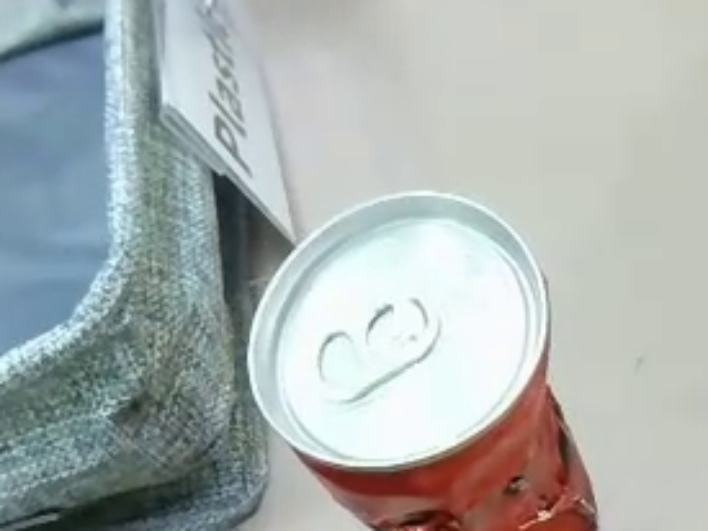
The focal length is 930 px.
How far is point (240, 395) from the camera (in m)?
0.27
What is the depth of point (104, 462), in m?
0.21
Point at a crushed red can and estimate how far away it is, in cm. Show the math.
Pixel: (400, 326)
Endpoints: (279, 434), (547, 373)
Span in the image = sqrt((547 - 279)**2 + (434 - 373)**2) = 275 px
Real span ~ 4.5 cm
Depth = focal length * real span / span in the image = 930 * 4.5 / 275 = 15.2 cm
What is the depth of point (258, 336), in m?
0.16
